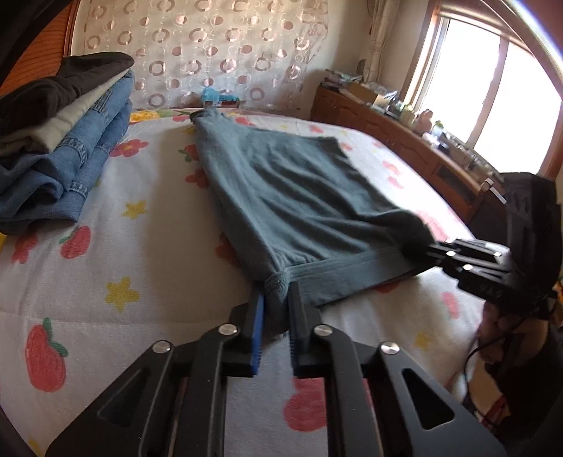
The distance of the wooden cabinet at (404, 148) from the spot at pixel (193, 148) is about 1455 mm.
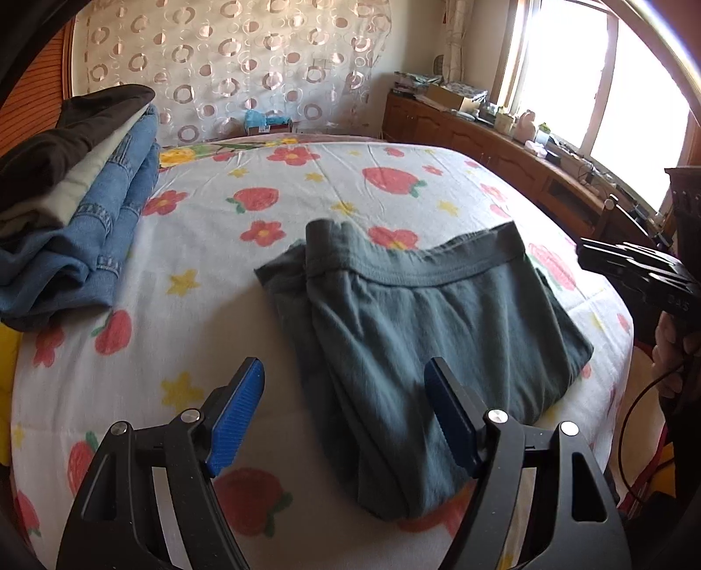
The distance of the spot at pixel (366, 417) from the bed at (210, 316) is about 107 mm.
